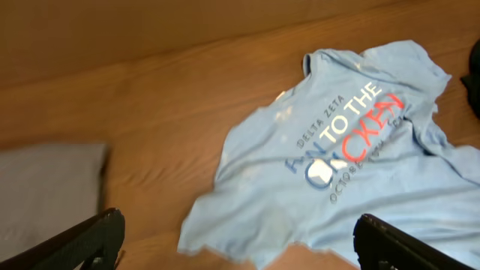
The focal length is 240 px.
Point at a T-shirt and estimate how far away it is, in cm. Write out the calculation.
Pixel: (339, 154)
Edges: (328, 50), (329, 248)
Size in the image = √((329 − 328)² + (248 − 50)²) = 198 px
Physical size ≈ 42.0 cm
Depth = focal length × physical size / size in the image = 240 × 42.0 / 198 = 50.9 cm
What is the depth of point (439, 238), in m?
0.46
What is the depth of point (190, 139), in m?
0.49
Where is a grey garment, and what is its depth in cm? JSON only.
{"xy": [49, 172], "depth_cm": 39.1}
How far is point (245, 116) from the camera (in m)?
0.52
